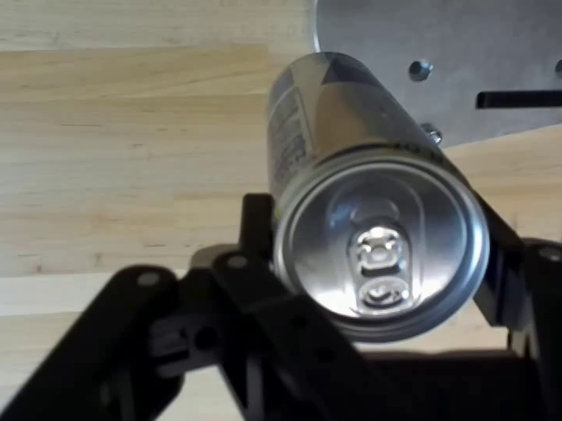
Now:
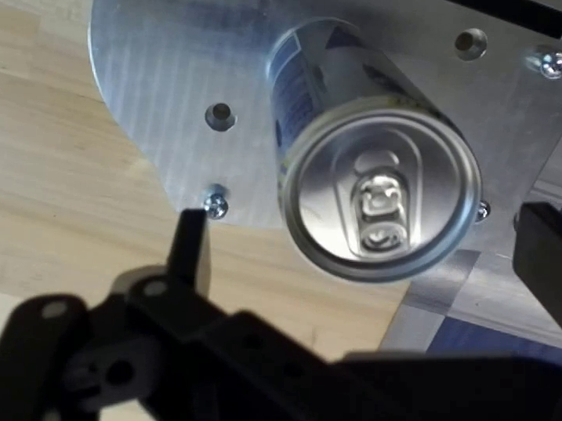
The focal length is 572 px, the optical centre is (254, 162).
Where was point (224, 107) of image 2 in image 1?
[417, 64]
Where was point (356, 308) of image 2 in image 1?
[544, 187]
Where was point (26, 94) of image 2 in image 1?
[268, 104]
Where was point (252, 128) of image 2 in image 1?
[445, 71]
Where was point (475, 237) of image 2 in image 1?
out of view
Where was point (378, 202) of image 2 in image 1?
moved
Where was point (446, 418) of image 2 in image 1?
on the gripper
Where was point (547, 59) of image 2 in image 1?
out of view
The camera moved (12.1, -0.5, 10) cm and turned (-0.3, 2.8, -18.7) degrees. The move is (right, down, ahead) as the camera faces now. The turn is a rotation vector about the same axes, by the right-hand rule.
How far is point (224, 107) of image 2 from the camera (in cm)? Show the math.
Same point in image 1: (417, 64)
Lens distortion: small
With the camera's turn undone = (417, 64) rotated by (0.3, -2.8, 18.7) degrees = (411, 115)
Disparity in x = 411 - 224 = 187 px
Pixels from centre = 411 - 254 = 157 px
Depth = (focal length * move right - pixels from centre * move ahead) / disparity = (572 * 12.1 - 157 * 10) / 187 = (6921.2 - 1570) / 187 = 5351.2 / 187 = 28.6 cm
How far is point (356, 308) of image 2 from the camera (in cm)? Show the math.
Same point in image 1: (544, 187)
Lens distortion: small
With the camera's turn undone = (544, 187) rotated by (0.3, -2.8, 18.7) degrees = (488, 269)
Disparity in x = 488 - 356 = 132 px
Pixels from centre = 488 - 254 = 234 px
Depth = (focal length * move right - pixels from centre * move ahead) / disparity = (572 * 12.1 - 234 * 10) / 132 = (6921.2 - 2340) / 132 = 4581.2 / 132 = 34.7 cm
